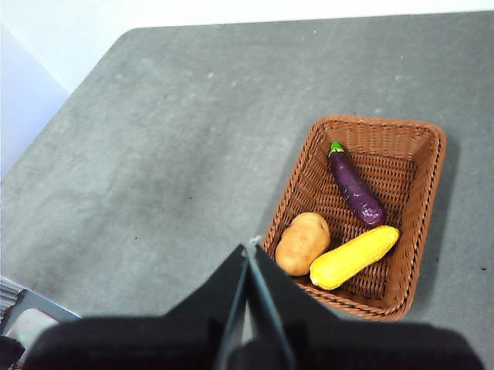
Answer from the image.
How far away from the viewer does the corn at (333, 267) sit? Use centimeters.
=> Around 42.4 centimeters.
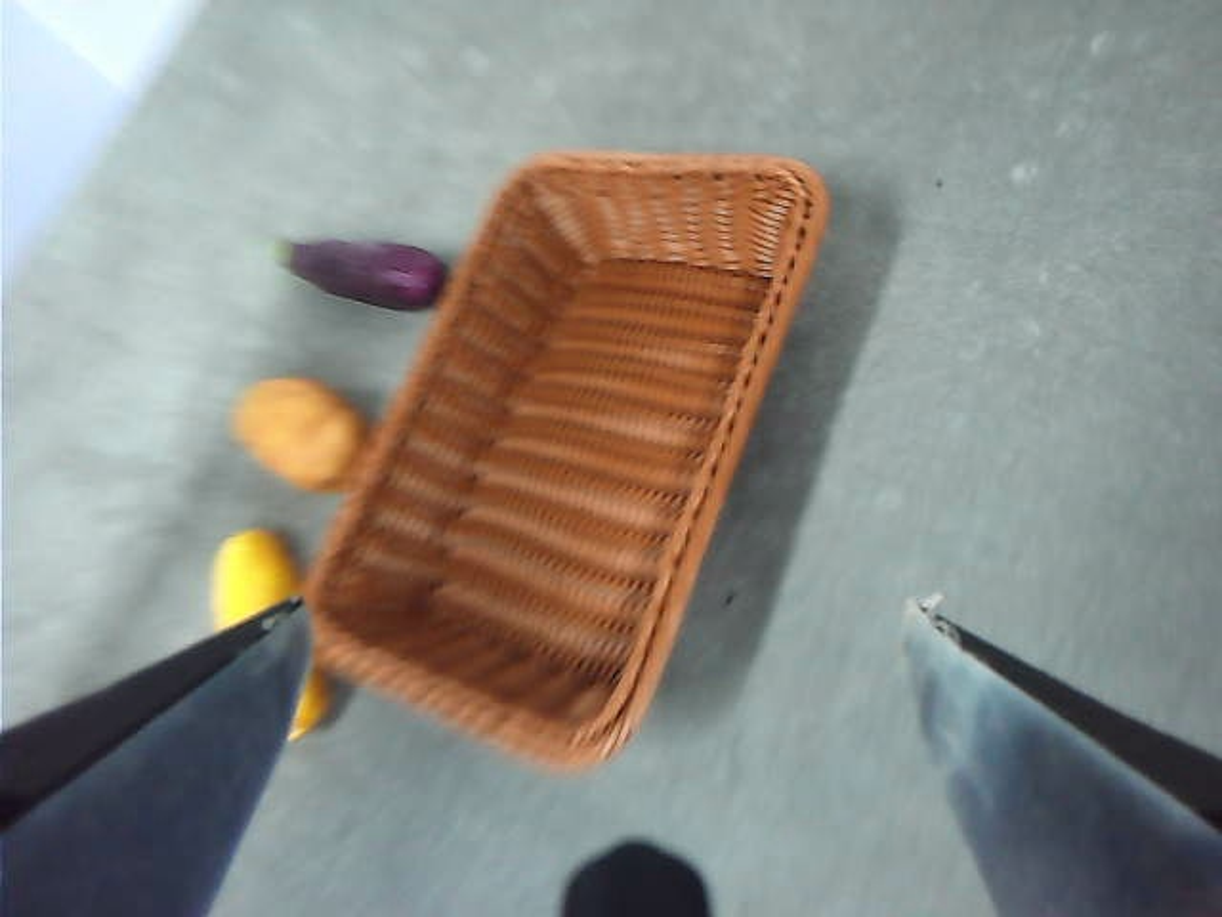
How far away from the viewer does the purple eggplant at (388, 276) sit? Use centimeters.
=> Around 53.1 centimeters.
